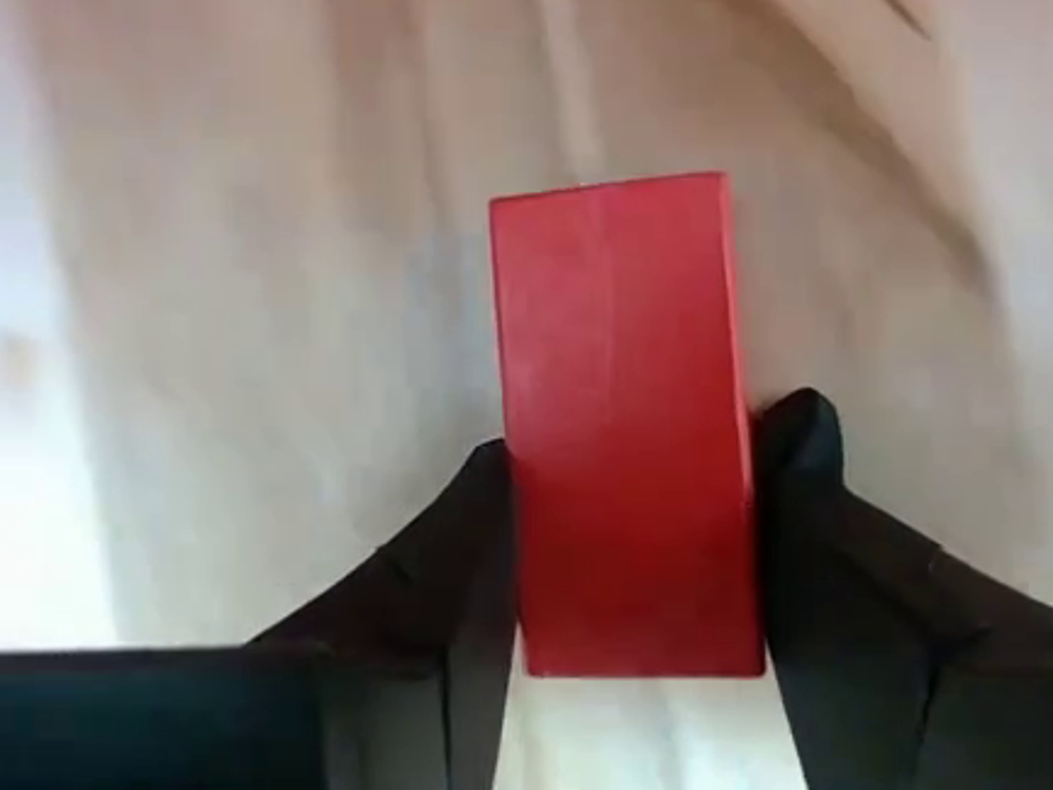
[request] what is distance of the red block near (625, 408) to the camera
Use inches. Just the number.
[reply] 3.5
[request] Estimate the red block near (625, 408)'s real width, not how big it looks in the image. Use inches. Just the number.
[reply] 1.1
[request] I need the length of the red block near (625, 408). Use inches. Just the number.
[reply] 2.2
